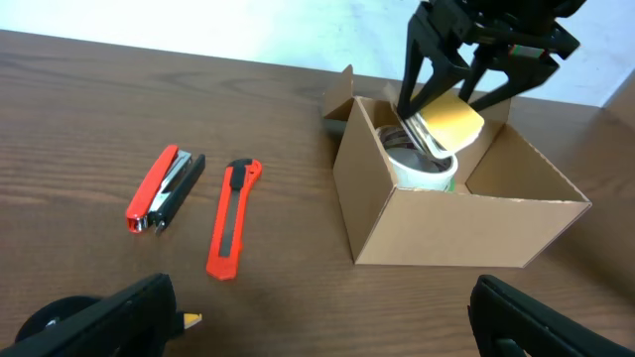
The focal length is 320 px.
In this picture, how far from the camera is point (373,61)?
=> 63 centimetres or so.
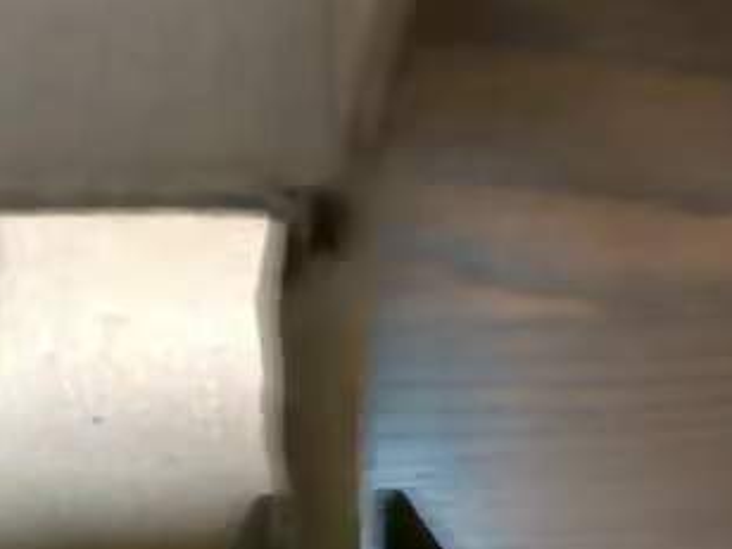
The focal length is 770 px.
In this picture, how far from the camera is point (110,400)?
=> 16 centimetres or so.
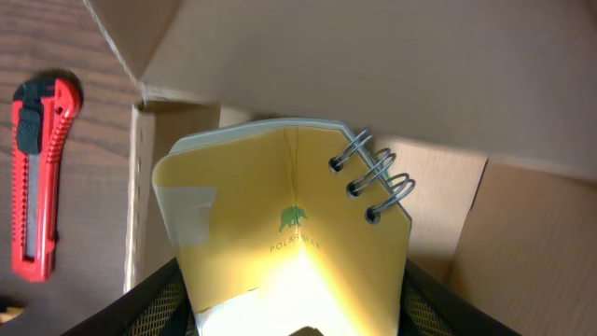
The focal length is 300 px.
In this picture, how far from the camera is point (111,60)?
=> 19 centimetres or so.
